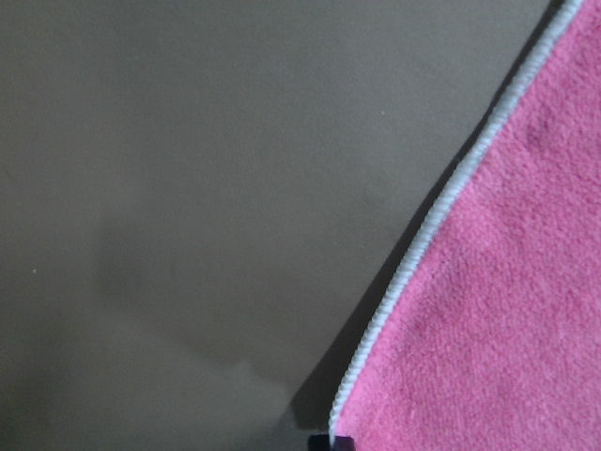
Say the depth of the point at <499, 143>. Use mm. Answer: About 156 mm.
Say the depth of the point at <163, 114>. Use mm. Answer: About 159 mm.
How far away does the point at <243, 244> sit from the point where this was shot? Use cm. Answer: About 16.4 cm.
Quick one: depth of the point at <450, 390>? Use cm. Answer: About 16.5 cm.
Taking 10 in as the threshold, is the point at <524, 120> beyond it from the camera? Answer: No.
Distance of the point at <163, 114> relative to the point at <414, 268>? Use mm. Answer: About 107 mm.
